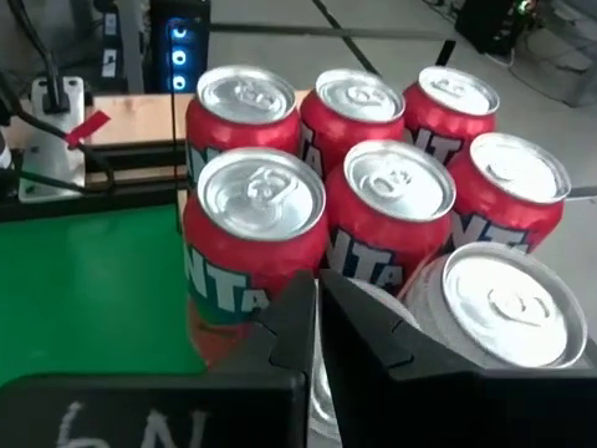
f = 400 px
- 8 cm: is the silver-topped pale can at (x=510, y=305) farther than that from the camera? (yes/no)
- yes
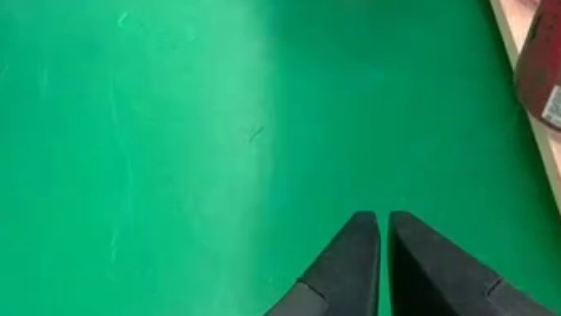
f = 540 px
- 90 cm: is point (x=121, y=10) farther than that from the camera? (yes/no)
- no
